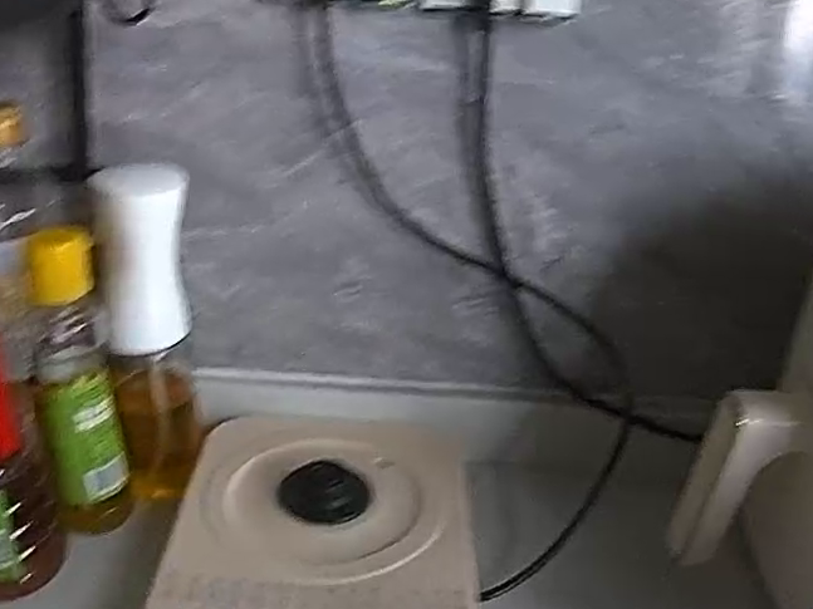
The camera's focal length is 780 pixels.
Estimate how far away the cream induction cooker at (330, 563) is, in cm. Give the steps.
Real size: about 17.1 cm
Opposite edges: (163, 554), (476, 572)
Size in pixels = sqrt((476 - 163)^2 + (572 - 554)^2) = 314 px
Depth = focal length * real size / size in pixels = 780 * 17.1 / 314 = 42.5 cm
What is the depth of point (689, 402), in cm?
54.4
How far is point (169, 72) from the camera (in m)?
0.414
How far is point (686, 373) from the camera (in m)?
0.534
